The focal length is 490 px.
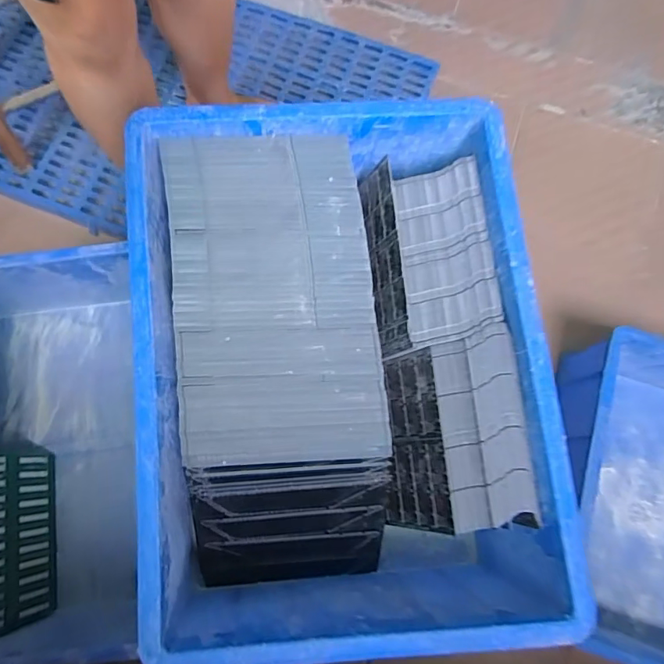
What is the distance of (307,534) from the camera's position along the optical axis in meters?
0.48

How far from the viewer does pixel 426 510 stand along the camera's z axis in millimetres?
459

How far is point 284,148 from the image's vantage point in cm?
47.9

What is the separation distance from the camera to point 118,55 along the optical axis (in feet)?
1.81

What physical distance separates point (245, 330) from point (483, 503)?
0.845 ft

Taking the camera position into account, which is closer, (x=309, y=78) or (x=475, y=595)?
(x=475, y=595)

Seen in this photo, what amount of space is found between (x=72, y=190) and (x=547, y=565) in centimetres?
98.1

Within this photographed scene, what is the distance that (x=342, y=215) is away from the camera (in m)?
0.48

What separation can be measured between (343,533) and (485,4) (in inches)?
50.30

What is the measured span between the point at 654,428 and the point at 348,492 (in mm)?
716

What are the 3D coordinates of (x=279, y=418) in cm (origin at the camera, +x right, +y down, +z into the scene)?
(-4.7, 7.6, 42.4)

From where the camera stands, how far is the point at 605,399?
0.77 meters

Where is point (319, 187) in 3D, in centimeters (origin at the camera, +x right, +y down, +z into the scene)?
(-1.3, -13.8, 47.8)

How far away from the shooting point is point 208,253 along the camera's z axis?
44.7 centimetres

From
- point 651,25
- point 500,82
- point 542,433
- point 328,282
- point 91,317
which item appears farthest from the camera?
point 651,25

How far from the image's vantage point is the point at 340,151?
1.587 ft

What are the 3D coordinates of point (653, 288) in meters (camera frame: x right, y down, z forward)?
(0.677, -0.089, 1.103)

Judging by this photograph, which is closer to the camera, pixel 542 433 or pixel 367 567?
pixel 542 433

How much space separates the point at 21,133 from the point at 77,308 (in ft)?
1.59

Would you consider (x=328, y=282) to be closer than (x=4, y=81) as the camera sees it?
Yes

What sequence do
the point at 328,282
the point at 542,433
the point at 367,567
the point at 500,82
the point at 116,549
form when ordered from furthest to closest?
1. the point at 500,82
2. the point at 116,549
3. the point at 367,567
4. the point at 328,282
5. the point at 542,433

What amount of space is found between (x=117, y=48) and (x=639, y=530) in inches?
41.06

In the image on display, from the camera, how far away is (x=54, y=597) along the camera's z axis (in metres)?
0.63
